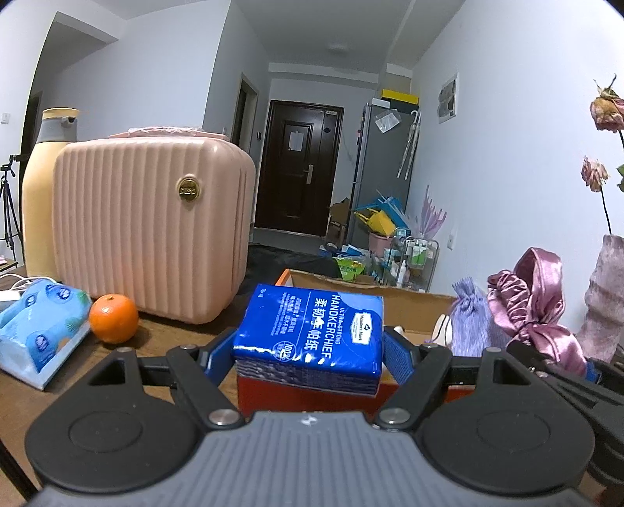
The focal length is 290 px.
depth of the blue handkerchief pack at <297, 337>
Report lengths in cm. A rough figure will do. Approximately 13 centimetres.
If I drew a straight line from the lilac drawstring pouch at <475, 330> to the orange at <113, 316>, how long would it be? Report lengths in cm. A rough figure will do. Approximately 37 centimetres.
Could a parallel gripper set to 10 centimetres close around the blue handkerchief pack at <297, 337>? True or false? True.
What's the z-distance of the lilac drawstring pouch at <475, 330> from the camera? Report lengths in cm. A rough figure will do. Approximately 24 centimetres.
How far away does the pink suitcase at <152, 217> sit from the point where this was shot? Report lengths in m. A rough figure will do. Approximately 0.30 metres.
